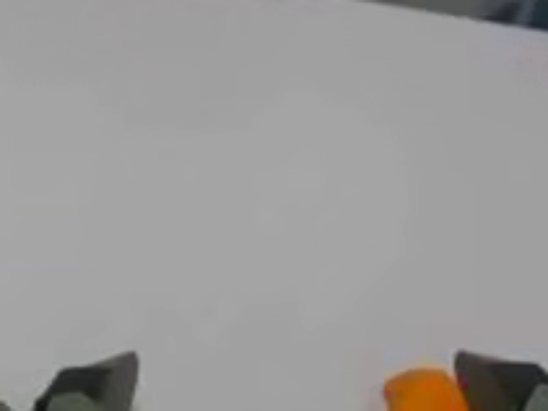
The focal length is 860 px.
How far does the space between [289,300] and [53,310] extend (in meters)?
0.076

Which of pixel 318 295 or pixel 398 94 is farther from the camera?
pixel 398 94

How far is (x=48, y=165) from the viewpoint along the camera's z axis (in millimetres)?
312

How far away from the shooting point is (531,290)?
31.3 cm

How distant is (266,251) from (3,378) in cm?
10.2

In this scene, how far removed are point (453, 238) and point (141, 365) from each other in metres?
0.138

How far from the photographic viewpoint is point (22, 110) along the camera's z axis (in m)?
0.336

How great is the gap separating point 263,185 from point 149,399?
11.3 cm

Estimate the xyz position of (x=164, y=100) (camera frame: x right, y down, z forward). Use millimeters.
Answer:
(-47, -45, 363)

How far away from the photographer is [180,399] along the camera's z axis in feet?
0.794

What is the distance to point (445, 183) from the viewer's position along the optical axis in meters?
0.357

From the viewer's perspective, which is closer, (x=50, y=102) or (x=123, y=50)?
(x=50, y=102)

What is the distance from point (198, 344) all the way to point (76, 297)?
1.60 inches

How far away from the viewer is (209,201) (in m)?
0.315

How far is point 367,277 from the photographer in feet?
0.983

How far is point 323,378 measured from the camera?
25.9cm

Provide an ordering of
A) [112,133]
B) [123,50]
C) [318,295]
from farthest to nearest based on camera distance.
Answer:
[123,50] → [112,133] → [318,295]

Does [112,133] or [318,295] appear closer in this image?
[318,295]

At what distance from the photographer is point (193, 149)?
339 mm

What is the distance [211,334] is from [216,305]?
0.52 inches

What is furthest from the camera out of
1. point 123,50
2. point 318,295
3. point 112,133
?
point 123,50

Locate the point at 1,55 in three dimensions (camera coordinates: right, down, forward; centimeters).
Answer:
(-11.8, -6.4, 36.4)

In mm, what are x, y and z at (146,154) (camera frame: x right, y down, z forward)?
(-49, -20, 329)
